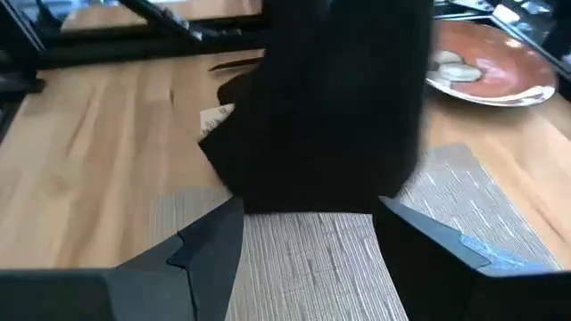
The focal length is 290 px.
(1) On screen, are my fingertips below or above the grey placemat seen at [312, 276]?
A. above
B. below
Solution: A.
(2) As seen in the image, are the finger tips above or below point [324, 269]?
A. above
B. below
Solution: A.
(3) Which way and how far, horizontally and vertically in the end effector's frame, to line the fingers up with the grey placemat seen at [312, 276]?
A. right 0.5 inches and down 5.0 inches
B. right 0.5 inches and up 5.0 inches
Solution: A.
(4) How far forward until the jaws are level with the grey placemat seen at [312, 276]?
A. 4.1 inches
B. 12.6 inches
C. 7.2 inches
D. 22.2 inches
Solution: A.
